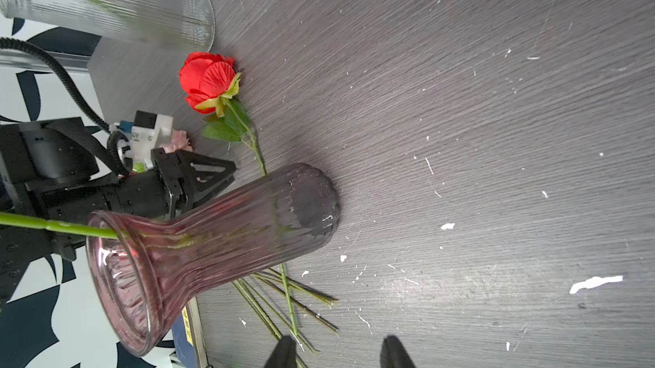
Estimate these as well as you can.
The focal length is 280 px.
Q1. Starting from the centre of the picture, which direction leads toward the red rose at (x=207, y=73), left or right?
A1. left

Q2. With scissors working down from the picture's top, which of the red rose at (x=207, y=73) or the vase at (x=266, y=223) do they reach first?
A2. the red rose

Q3. Going from the top of the image toward the bottom, which do you get to later: the red rose at (x=207, y=73) or the vase?
A3. the vase

